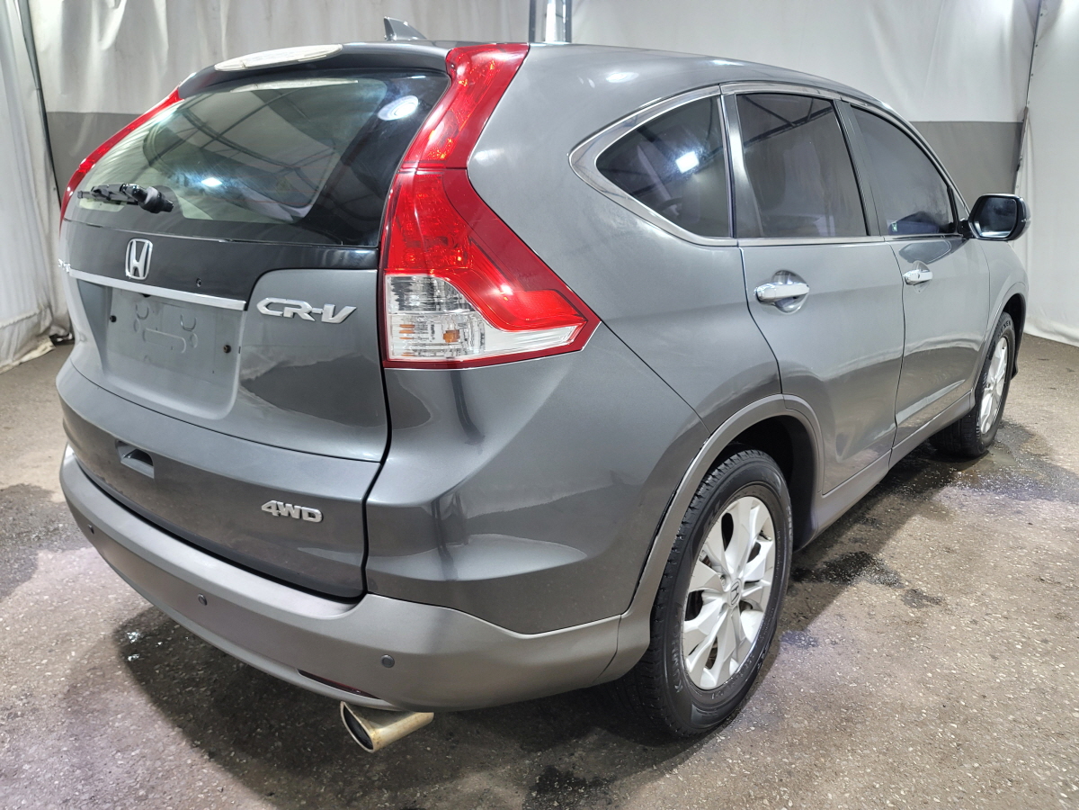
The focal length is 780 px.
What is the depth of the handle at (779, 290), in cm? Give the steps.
Edge pixels: (754, 293), (809, 290)
Real size ≈ 12.0 cm
Size in pixels = √((809 − 754)² + (293 − 290)²) = 55 px
Distance = focal length × real size ÷ size in pixels = 780 × 12.0 ÷ 55 = 170.2 cm
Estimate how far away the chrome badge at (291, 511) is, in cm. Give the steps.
Edge pixels: (261, 506), (322, 516)
Real size ≈ 10.4 cm
Size in pixels = √((322 − 261)² + (516 − 506)²) = 62 px
Distance = focal length × real size ÷ size in pixels = 780 × 10.4 ÷ 62 = 130.8 cm
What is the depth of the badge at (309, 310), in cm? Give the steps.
Edge pixels: (256, 305), (350, 315)
Real size ≈ 15.3 cm
Size in pixels = √((350 − 256)² + (315 − 305)²) = 95 px
Distance = focal length × real size ÷ size in pixels = 780 × 15.3 ÷ 95 = 125.6 cm
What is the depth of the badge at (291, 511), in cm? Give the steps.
Edge pixels: (261, 506), (323, 517)
Real size ≈ 10.5 cm
Size in pixels = √((323 − 261)² + (517 − 506)²) = 63 px
Distance = focal length × real size ÷ size in pixels = 780 × 10.5 ÷ 63 = 130.0 cm
